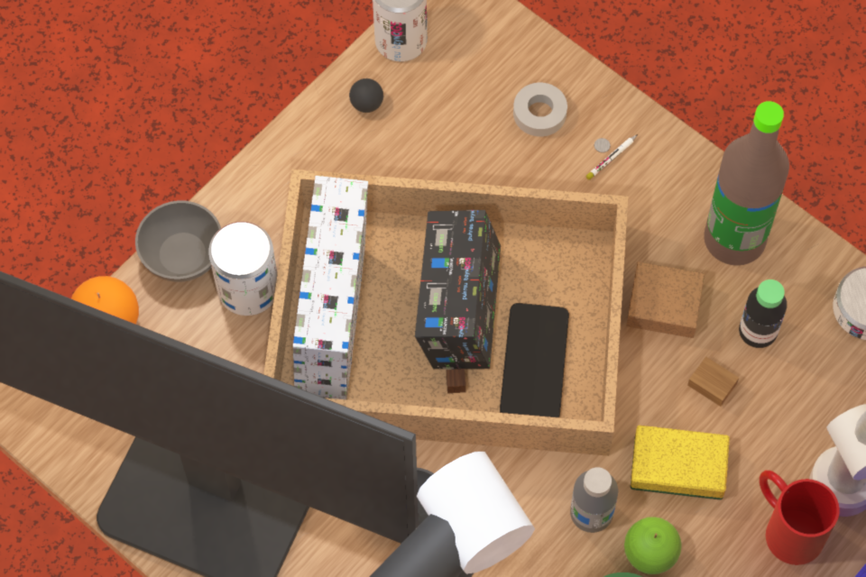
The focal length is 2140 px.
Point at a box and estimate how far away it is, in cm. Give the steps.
Pixel: (665, 299)
Edge pixels: (631, 294), (699, 305)
Span in the image = sqrt((699 - 631)**2 + (305 - 294)**2) = 69 px
Actual span ~ 8.0 cm
Depth = focal length * actual span / span in the image = 2140 * 8.0 / 69 = 248.1 cm
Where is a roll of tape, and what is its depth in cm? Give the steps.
Pixel: (547, 97)
Edge pixels: (513, 109), (566, 109)
Span in the image = 566 - 513 = 53 px
Actual span ~ 6.6 cm
Depth = focal length * actual span / span in the image = 2140 * 6.6 / 53 = 266.5 cm
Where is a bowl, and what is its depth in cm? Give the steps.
Pixel: (177, 241)
Edge pixels: (167, 279), (185, 201)
Span in the image = sqrt((185 - 167)**2 + (279 - 201)**2) = 80 px
Actual span ~ 9.7 cm
Depth = focal length * actual span / span in the image = 2140 * 9.7 / 80 = 259.5 cm
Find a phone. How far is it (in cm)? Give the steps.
Pixel: (534, 360)
Edge pixels: (505, 357), (564, 362)
Span in the image = sqrt((564 - 505)**2 + (362 - 357)**2) = 59 px
Actual span ~ 7.0 cm
Depth = focal length * actual span / span in the image = 2140 * 7.0 / 59 = 253.9 cm
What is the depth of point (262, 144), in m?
2.643
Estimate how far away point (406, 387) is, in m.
2.502
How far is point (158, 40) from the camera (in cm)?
348.4
